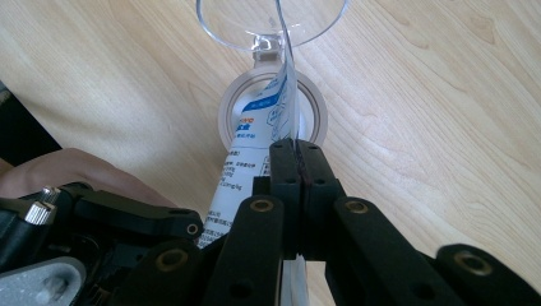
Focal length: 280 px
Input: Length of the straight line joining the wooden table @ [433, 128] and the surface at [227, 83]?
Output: 22.7 cm
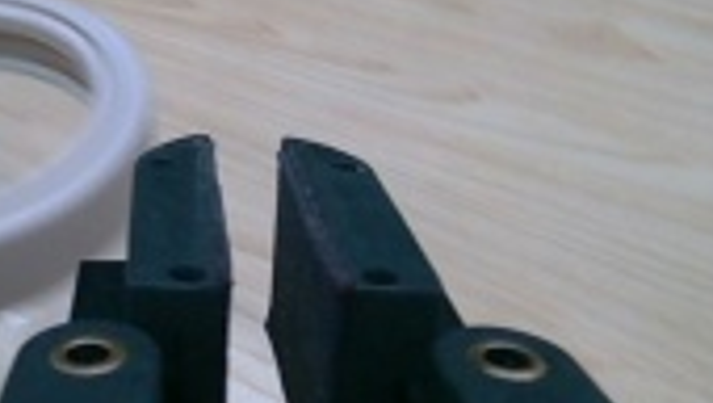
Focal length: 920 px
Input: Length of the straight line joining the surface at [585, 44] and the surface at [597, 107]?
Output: 4.2 cm
